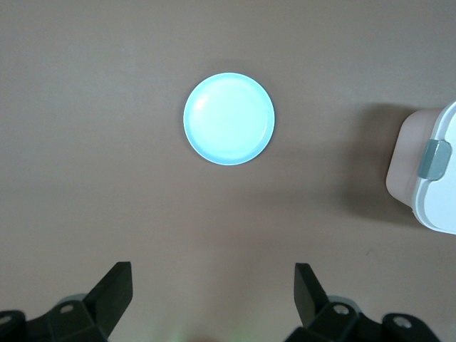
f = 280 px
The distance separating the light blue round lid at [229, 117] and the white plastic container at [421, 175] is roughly 36.3 centimeters.
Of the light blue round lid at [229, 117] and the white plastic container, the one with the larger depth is the light blue round lid.
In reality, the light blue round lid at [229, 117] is 18.4 centimeters wide.
